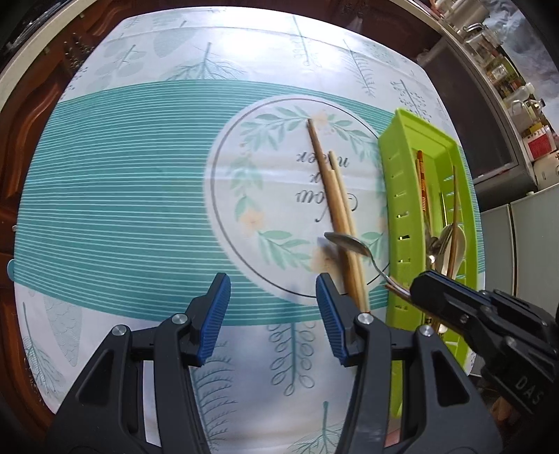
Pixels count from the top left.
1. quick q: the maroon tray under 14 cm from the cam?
I can't see the maroon tray here.
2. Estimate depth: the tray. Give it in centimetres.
18.4 cm
